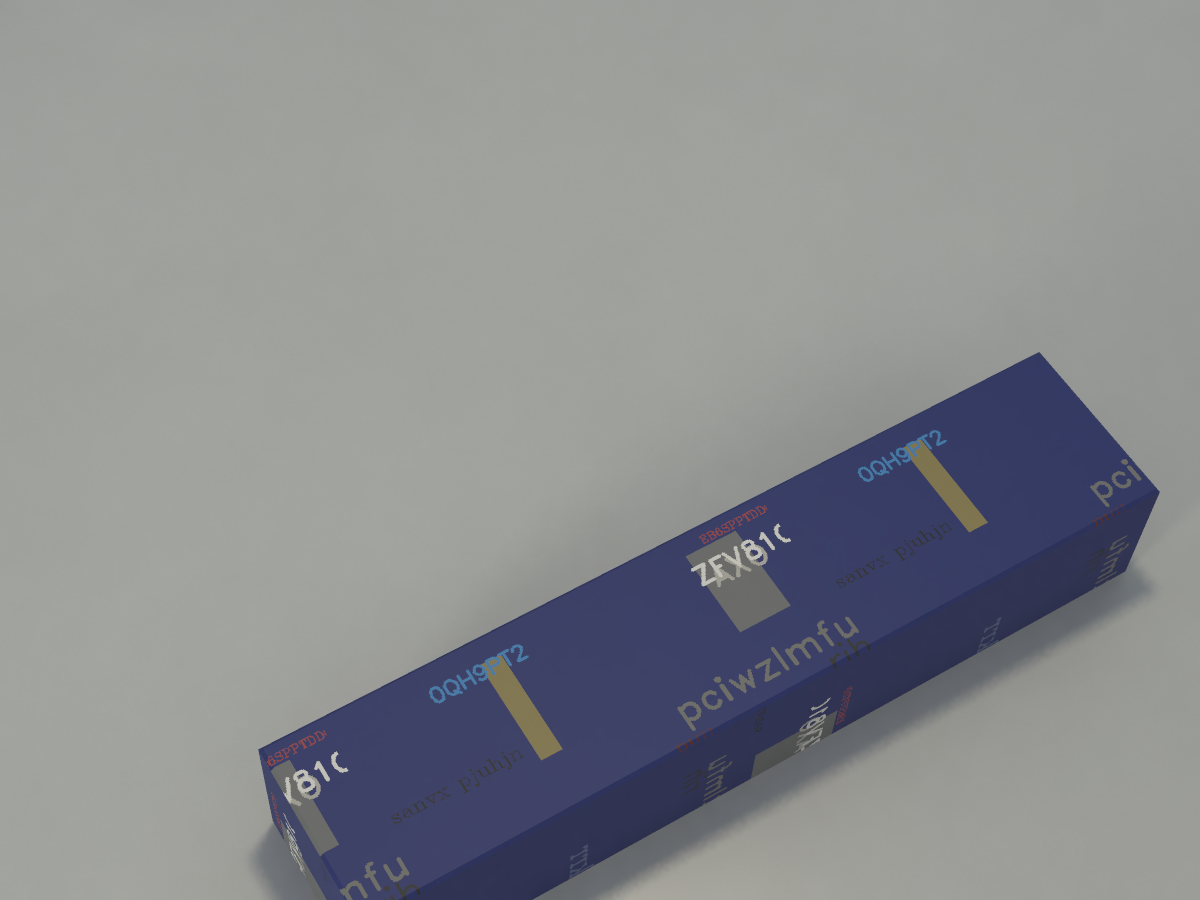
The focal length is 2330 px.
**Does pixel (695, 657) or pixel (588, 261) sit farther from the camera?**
pixel (588, 261)

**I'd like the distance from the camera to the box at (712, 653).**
0.472m

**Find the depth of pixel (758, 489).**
0.537m

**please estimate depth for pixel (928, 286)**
0.571m

